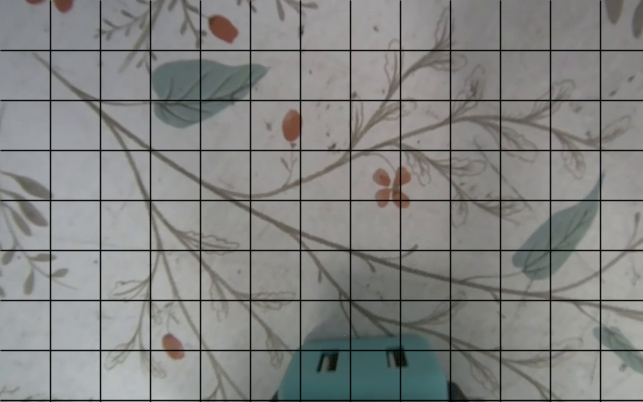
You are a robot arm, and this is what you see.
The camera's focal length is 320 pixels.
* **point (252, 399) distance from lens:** 99 mm.
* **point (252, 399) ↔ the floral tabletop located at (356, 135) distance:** 81 mm.
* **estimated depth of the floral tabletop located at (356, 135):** 92 mm.
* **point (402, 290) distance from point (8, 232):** 117 mm.
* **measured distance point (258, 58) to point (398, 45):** 39 mm.
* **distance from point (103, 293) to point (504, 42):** 136 mm.
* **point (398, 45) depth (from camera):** 89 mm.
